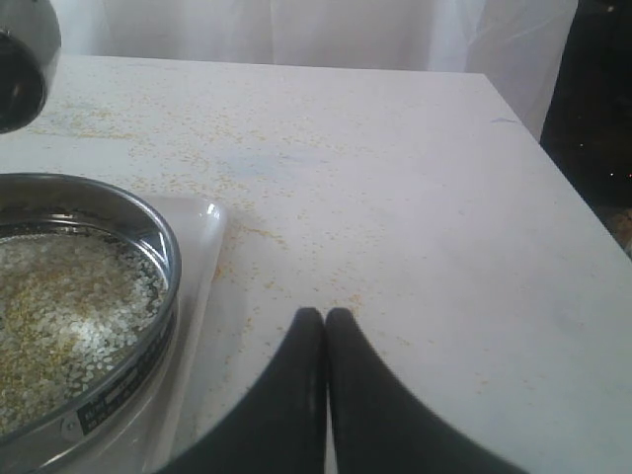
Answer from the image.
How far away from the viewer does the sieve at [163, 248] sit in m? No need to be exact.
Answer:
0.31
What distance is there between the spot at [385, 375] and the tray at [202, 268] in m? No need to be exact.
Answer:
0.28
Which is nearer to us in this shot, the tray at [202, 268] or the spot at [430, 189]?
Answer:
tray at [202, 268]
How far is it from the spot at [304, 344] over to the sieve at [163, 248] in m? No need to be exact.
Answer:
0.24
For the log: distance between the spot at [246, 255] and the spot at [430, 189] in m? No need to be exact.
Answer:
0.19
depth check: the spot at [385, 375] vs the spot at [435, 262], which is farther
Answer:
spot at [435, 262]
